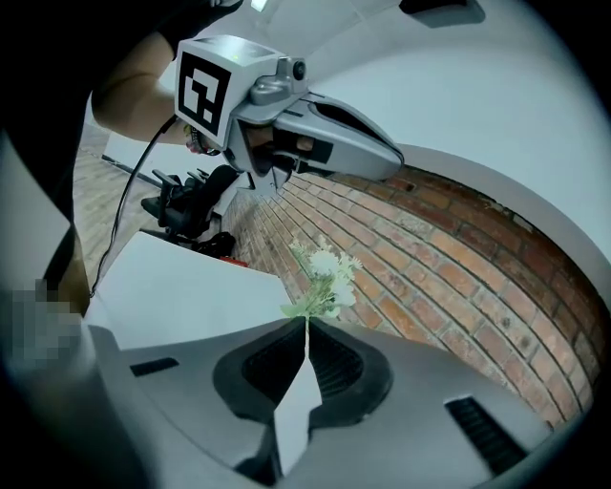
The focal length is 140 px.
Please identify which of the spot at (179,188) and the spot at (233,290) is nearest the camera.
spot at (233,290)
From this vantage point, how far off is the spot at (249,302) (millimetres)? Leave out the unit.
424
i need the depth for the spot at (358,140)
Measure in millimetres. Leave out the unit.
86
